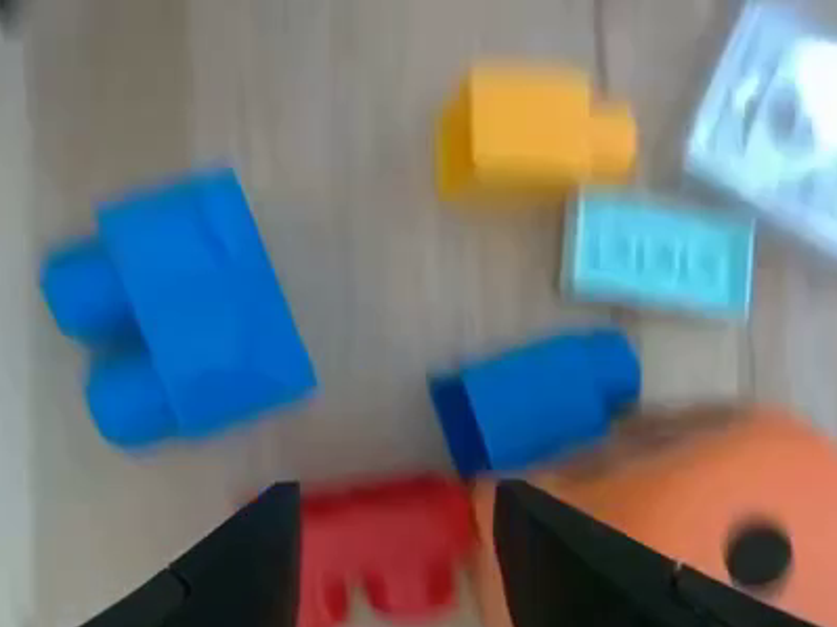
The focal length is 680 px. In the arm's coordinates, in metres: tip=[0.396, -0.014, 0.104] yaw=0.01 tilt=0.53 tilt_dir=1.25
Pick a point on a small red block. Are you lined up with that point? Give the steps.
Small red block: pixel (378, 550)
Going straight down, the gripper lands at: (300, 494)
Error right in the image ≈ 0.017 m
Error up in the image ≈ -0.015 m
Image right, in the arm's axes = (cos(yaw), sin(yaw)) = (cos(0.01), sin(0.01)) = (1.000, 0.010)
Image up, in the arm's axes = (-sin(yaw), cos(yaw)) = (-0.010, 1.000)
Move = error right × image right + error up × image up = 0.017 × (1.000, 0.010) + (-0.015) × (-0.010, 1.000) = (0.017, -0.015) m
Goal = tip + move = (0.396, -0.014) + (0.017, -0.015) = (0.413, -0.029) m
Distance to move = √(0.017² + (-0.015)²) = 0.023 m
Lined up (within 0.02 m)? 0.023 ≥ 0.02, so no
